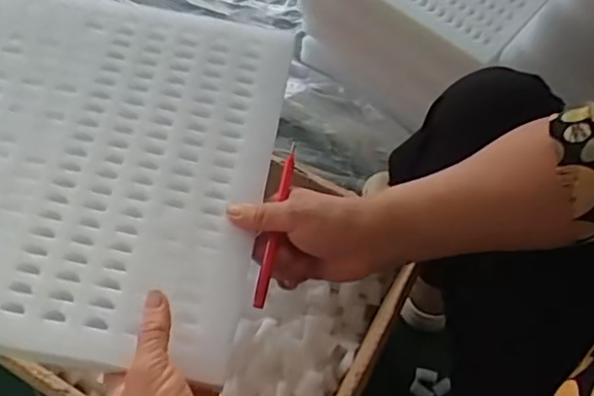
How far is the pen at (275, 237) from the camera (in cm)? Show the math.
Edges: (292, 146), (257, 308)
Physical size parallel to the image plane ≈ 13.3 cm
Size in the image = √((292 − 257)² + (308 − 146)²) = 166 px
Focal length ≈ 620 px
Distance from the camera = focal length × physical size ÷ size in the image = 620 × 13.3 ÷ 166 = 49.7 cm
